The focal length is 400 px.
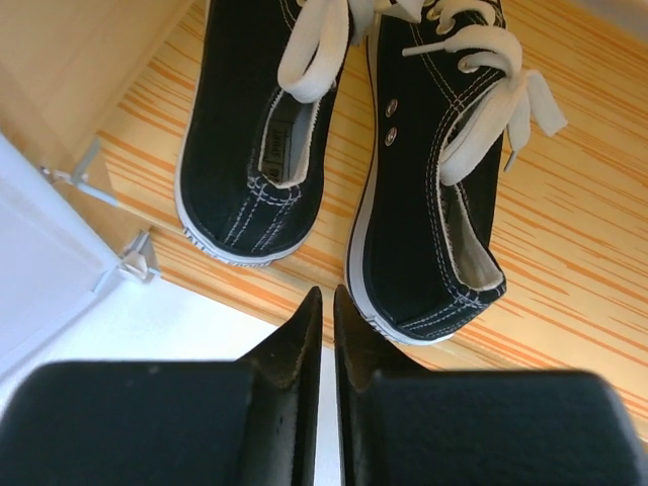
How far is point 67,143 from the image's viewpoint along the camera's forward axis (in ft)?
0.556

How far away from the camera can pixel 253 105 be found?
0.486 feet

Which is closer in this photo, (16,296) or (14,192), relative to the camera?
(14,192)

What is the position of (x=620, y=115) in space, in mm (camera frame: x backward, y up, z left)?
(-277, 91, -205)

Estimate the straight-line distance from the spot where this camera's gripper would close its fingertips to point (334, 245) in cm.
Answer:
5.4

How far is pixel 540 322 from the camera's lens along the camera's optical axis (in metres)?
0.216

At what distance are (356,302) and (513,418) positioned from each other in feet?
0.481

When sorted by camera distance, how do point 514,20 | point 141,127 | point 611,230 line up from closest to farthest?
point 141,127
point 611,230
point 514,20

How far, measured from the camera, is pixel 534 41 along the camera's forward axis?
0.280m

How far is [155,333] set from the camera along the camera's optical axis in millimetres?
308

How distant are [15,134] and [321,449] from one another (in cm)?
28.5

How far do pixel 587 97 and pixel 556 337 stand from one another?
176mm

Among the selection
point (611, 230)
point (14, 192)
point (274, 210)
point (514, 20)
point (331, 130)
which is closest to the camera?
point (274, 210)

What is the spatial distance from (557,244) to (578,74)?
13.7cm

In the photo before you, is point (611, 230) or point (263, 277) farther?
point (263, 277)

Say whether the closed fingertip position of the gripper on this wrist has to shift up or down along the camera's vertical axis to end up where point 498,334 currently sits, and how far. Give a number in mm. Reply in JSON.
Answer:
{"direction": "down", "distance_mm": 29}

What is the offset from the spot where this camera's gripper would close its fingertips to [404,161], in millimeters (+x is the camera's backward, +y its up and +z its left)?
(-18, 54, -33)

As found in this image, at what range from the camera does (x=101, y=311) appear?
0.303 meters

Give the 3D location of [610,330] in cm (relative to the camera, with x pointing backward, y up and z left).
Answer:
(-22.5, -4.9, -16.0)

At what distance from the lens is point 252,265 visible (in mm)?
170

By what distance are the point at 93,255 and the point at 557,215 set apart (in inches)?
11.24

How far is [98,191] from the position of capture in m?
0.179

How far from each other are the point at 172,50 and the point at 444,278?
0.185 metres

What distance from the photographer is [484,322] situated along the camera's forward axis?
0.207 metres

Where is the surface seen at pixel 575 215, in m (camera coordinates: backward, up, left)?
(-0.244, 0.018, -0.152)

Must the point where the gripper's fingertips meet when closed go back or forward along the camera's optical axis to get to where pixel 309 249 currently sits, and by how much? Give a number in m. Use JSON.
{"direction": "forward", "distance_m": 0.047}
